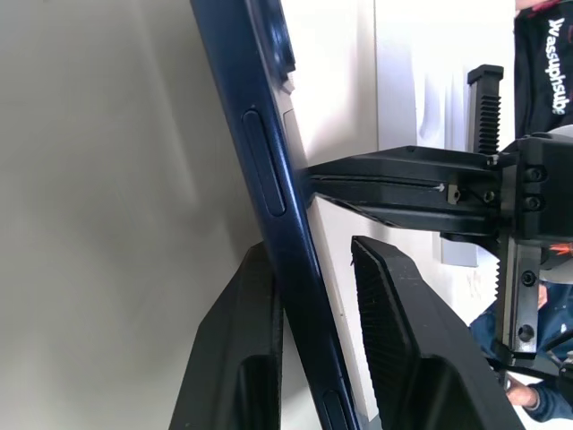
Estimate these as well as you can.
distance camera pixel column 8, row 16 Approx. 71 mm
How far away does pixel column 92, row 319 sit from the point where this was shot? Approx. 83 mm
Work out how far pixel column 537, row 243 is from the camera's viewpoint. Approx. 121 mm
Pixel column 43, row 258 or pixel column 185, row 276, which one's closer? Pixel column 43, row 258
